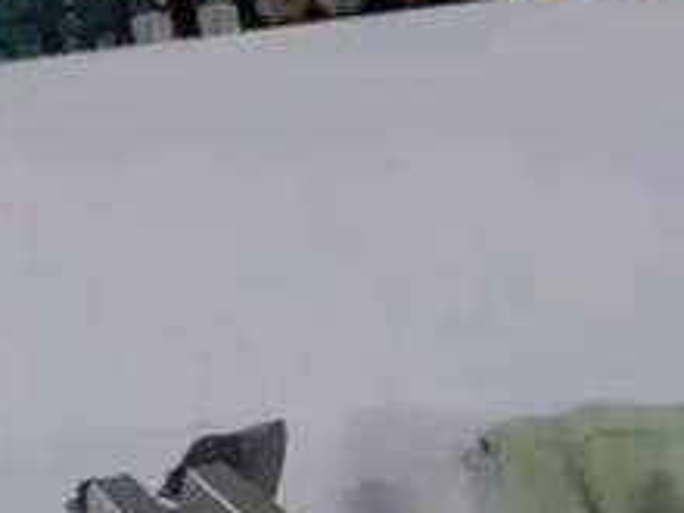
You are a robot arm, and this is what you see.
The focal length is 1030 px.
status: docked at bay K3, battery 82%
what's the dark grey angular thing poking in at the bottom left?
part of the robot's gripper
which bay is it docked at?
bay K3
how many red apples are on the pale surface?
There are no red apples on it.
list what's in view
A pale flat surface, part of a grey gripper, some green fabric-like material and a row of blurry items along the top edge.
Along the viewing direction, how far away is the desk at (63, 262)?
About 328 millimetres
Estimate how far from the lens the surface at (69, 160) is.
About 372 millimetres
